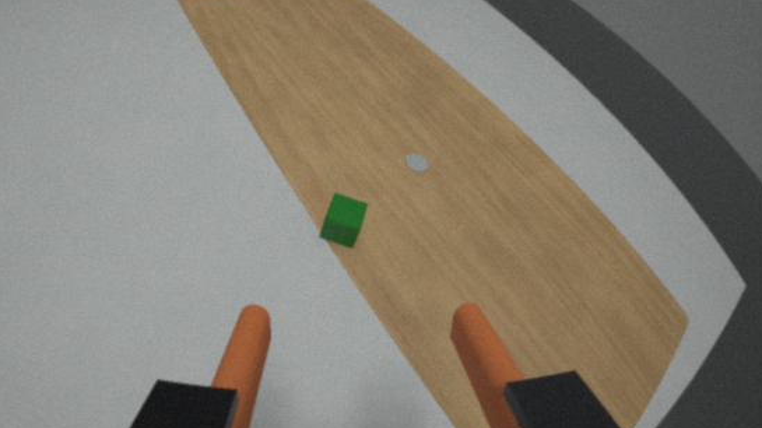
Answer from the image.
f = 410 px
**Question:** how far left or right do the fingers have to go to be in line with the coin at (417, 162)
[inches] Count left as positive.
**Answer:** -2.5

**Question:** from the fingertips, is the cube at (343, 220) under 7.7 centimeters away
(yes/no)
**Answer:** no

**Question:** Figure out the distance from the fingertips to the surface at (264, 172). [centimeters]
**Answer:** 19.8

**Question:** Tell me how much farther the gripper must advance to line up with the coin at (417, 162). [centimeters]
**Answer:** 22.8

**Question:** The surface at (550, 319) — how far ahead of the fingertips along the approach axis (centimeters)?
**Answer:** 12.0

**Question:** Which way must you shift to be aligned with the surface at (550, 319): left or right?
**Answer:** right

